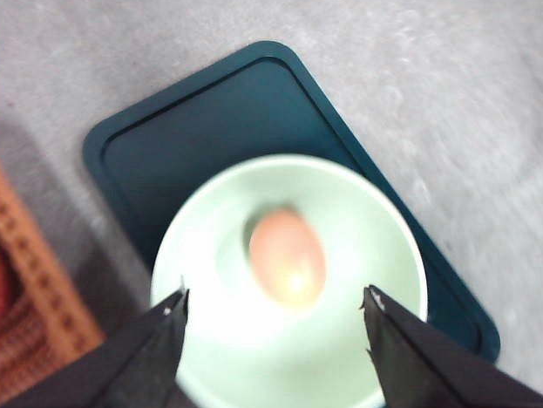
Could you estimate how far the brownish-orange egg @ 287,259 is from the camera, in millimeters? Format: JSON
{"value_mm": 239}
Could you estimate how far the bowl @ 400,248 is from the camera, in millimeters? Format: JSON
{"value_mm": 218}
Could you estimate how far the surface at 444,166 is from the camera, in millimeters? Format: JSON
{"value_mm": 285}
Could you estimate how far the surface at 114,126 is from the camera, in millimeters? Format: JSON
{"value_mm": 266}
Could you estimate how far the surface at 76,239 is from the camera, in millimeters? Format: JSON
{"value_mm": 252}
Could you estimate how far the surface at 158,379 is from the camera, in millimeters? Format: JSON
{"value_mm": 100}
